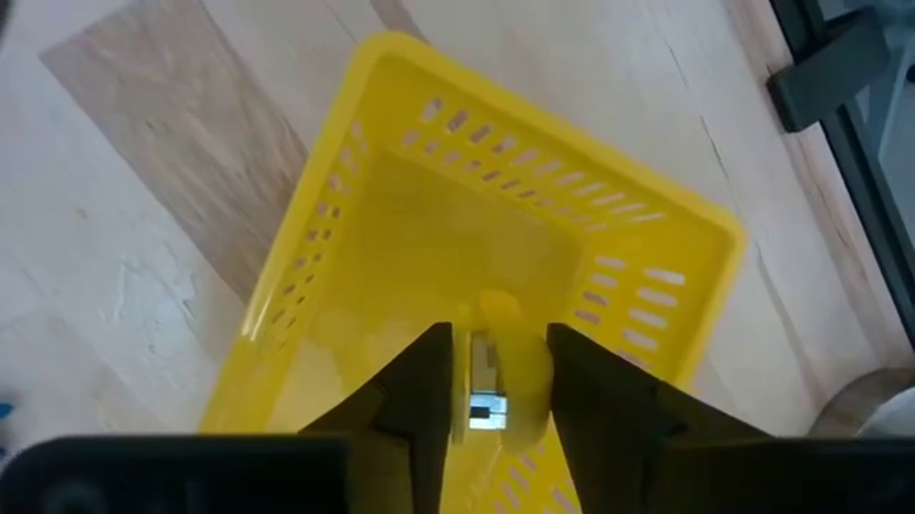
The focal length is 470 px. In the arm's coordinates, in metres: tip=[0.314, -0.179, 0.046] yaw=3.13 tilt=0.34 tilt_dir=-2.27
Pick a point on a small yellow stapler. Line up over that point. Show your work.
Small yellow stapler: pixel (498, 363)
Where the gripper would land: (503, 342)
Gap right in the image ≈ -0.005 m
Gap up in the image ≈ 0.000 m
Image right, in the arm's axes = (cos(yaw), sin(yaw)) = (cos(3.13), sin(3.13)) = (-1.000, 0.012)
Image up, in the arm's axes = (-sin(yaw), cos(yaw)) = (-0.012, -1.000)
Move = gap right * image right + gap up * image up = -0.005 * (-1.000, 0.012) + 0.000 * (-0.012, -1.000) = (0.005, 0.000) m
Goal = tip + move = (0.314, -0.179) + (0.005, 0.000) = (0.319, -0.179) m
Length of the move = sqrt(0.005^2 + 0.000^2) = 0.005 m
Lined up before the move (within 0.02 m)? 0.005 < 0.02, so yes
